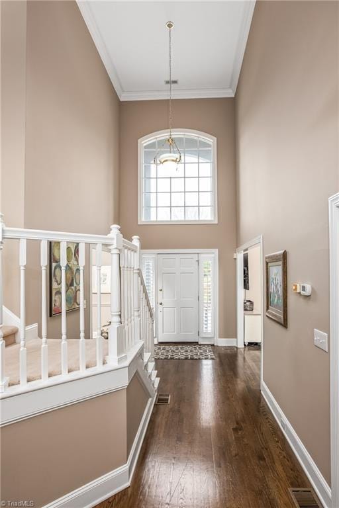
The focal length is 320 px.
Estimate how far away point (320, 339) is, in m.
2.289
